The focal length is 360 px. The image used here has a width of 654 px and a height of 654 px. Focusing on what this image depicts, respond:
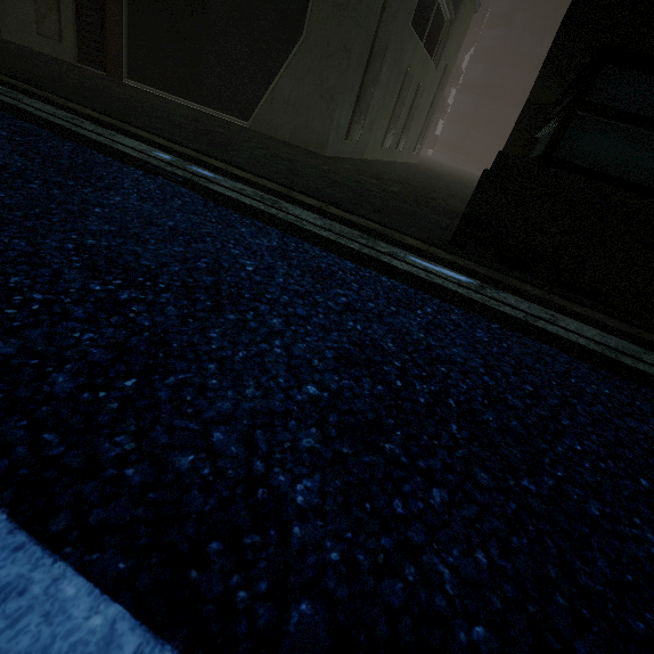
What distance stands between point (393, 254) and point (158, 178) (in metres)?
2.21

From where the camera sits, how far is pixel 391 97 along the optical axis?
11.1 meters

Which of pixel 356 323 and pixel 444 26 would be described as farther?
pixel 444 26

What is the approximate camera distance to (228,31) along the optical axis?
28.1 feet

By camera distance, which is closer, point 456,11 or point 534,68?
point 456,11

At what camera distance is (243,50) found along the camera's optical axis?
8602 millimetres

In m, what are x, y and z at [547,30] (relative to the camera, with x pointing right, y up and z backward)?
(21.06, 28.41, -36.24)

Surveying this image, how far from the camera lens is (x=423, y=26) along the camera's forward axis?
11585 millimetres

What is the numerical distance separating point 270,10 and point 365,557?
10436 mm

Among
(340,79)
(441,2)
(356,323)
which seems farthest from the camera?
(441,2)

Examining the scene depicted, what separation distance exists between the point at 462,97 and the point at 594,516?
5082 centimetres

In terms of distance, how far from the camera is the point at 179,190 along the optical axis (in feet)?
10.2

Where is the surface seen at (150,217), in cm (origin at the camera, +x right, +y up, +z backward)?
(-117, 73, -242)

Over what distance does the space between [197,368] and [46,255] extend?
1.01m

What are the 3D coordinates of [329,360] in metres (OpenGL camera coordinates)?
(0.01, -0.15, -1.60)

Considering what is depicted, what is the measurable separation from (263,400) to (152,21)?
11912 millimetres

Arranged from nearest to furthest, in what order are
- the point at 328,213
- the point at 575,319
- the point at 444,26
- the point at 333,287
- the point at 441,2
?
1. the point at 333,287
2. the point at 575,319
3. the point at 328,213
4. the point at 441,2
5. the point at 444,26

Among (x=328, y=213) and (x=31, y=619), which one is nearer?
(x=31, y=619)

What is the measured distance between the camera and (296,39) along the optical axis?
8.09 m

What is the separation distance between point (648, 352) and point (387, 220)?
108 inches

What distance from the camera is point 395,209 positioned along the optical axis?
5.16 metres

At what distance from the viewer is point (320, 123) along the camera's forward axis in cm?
847

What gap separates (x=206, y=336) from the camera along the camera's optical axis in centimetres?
149
